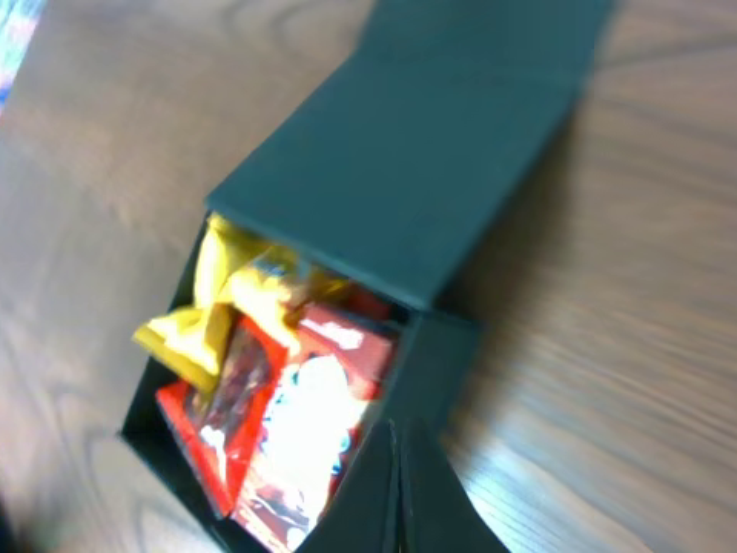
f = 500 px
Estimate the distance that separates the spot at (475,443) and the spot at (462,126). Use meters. 0.199 m.
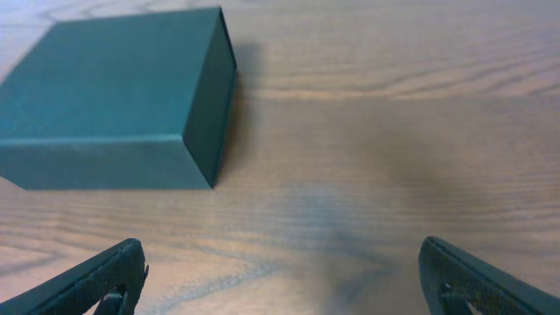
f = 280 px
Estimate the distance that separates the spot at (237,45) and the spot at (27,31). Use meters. 0.397 m.
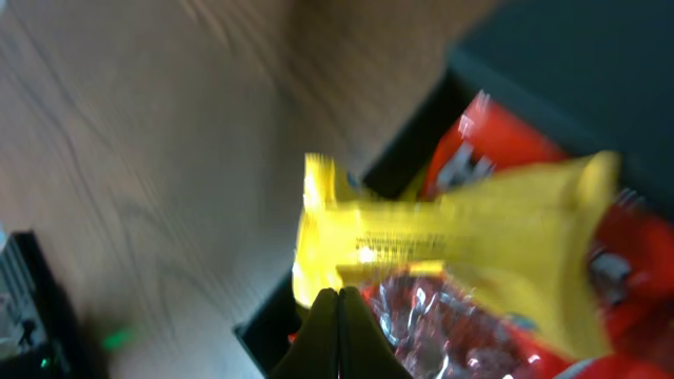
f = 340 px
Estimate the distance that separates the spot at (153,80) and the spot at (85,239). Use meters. 0.214 m.
